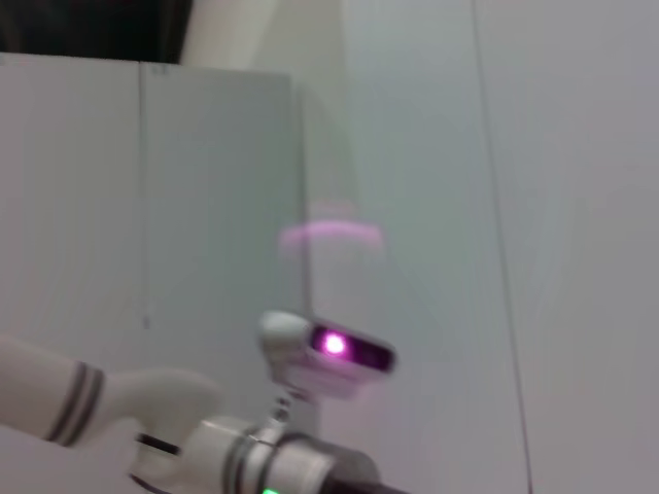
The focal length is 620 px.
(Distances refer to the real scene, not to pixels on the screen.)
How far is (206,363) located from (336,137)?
52.6 centimetres

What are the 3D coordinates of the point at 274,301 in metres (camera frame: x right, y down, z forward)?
(-0.133, 0.109, 1.323)

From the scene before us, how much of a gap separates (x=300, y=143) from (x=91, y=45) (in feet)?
8.334

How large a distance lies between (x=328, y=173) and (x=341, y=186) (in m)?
0.070

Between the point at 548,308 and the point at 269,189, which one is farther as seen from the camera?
the point at 269,189

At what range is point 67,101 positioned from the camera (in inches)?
50.68

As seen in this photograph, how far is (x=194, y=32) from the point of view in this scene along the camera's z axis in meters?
2.573

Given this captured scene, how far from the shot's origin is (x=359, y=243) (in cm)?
103.6

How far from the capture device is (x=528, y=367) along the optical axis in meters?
0.630

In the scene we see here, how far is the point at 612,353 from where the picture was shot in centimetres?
52.4

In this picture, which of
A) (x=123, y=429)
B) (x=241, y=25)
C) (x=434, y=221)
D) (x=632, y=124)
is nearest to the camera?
(x=632, y=124)

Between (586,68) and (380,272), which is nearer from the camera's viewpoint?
(586,68)

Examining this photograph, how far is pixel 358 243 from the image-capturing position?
3.418ft

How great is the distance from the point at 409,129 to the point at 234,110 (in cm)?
63.2

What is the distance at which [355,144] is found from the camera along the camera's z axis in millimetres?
1035

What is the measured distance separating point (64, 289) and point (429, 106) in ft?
2.671

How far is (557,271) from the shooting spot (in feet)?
1.917

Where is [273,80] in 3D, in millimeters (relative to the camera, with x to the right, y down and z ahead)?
(-143, -382, 1409)

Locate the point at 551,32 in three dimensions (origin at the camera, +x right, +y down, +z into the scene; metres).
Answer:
(0.196, -0.199, 0.576)

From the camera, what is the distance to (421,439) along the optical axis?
84.9cm

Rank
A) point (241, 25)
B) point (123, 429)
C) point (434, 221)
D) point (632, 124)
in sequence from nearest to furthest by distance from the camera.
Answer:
point (632, 124) < point (434, 221) < point (123, 429) < point (241, 25)

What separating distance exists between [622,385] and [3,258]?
110.6 cm

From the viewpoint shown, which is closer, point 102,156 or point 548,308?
point 548,308
